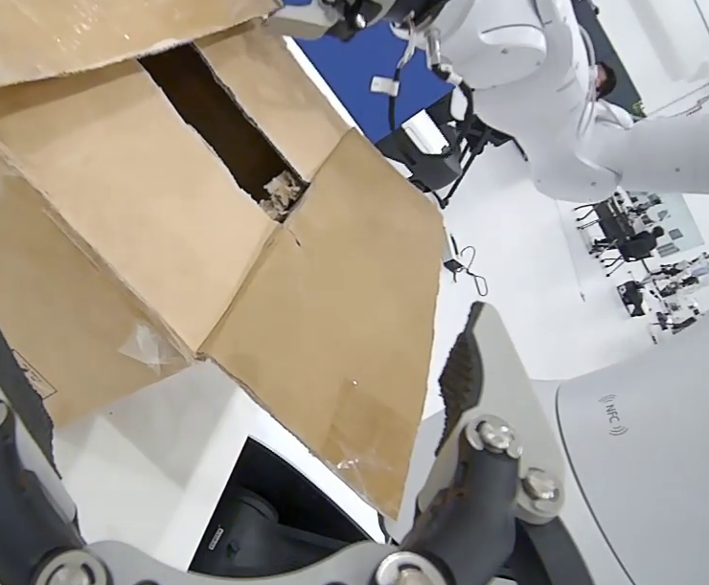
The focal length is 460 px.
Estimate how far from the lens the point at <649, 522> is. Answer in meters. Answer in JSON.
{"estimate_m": 0.376}
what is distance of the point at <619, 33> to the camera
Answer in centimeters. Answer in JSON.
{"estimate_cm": 782.8}
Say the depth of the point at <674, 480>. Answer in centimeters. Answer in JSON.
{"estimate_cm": 37.7}
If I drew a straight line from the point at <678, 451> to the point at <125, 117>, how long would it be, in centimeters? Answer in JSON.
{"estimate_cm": 43.3}
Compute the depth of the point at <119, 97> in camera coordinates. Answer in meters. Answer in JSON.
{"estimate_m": 0.193}
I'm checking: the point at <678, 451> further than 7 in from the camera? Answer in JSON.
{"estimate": true}
